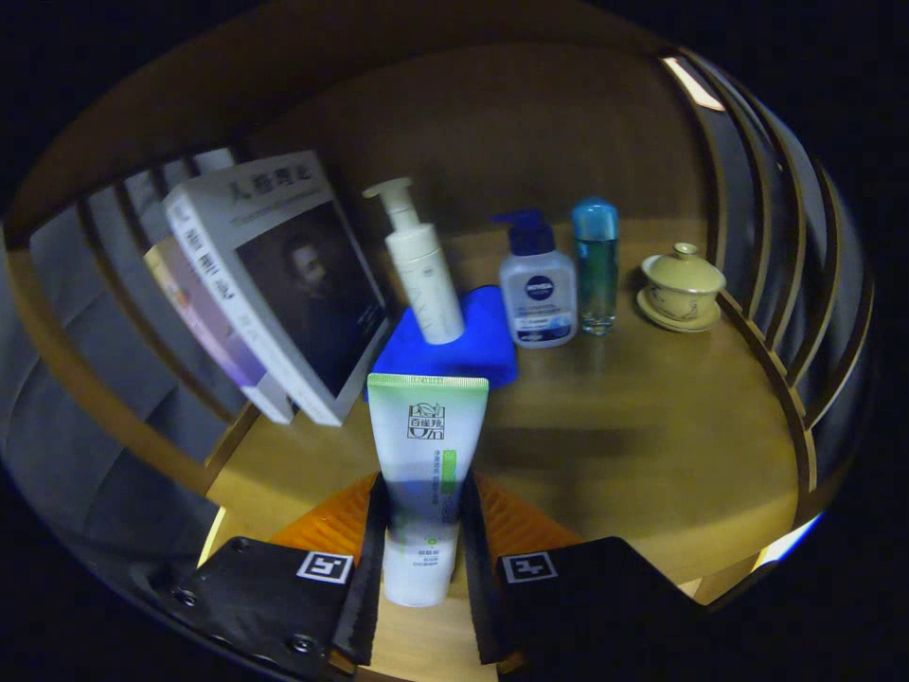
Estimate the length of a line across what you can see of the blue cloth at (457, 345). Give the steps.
Actual size ≈ 13.0 cm
Edges: (373, 366), (510, 333)
Size in the image = sqrt((510 - 373)^2 + (366 - 333)^2) = 141 px
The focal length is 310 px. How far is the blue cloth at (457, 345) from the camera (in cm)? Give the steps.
Depth = focal length * actual size / size in the image = 310 * 13.0 / 141 = 28.6 cm
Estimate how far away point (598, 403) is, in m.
0.208
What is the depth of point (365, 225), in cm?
32.1
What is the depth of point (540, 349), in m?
0.273
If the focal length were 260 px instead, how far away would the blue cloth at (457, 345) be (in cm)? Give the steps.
Depth = focal length * actual size / size in the image = 260 * 13.0 / 141 = 24.0 cm
